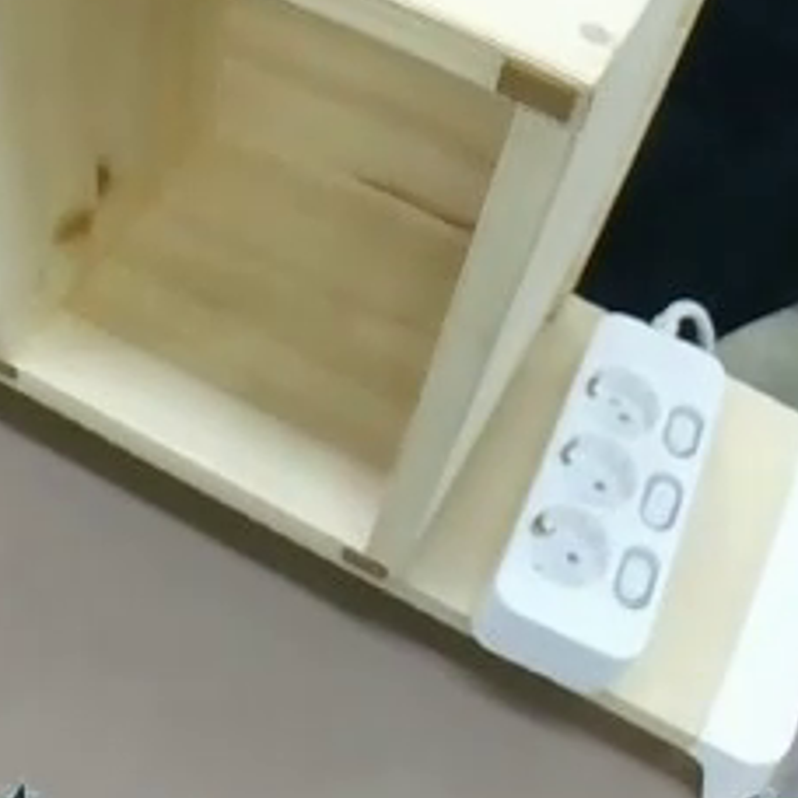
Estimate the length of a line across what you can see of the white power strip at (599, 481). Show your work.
Actual size ~ 7.0 cm
Edges: (543, 458), (688, 519)
Size in pixels = sqrt((688 - 543)**2 + (519 - 458)**2) = 157 px
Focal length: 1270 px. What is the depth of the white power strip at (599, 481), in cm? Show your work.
Depth = focal length * actual size / size in pixels = 1270 * 7.0 / 157 = 56.6 cm
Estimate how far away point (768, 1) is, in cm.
73.5
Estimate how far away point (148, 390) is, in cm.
56.3
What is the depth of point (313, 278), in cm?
60.3
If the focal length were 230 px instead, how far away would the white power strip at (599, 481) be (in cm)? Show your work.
Depth = focal length * actual size / size in pixels = 230 * 7.0 / 157 = 10.3 cm
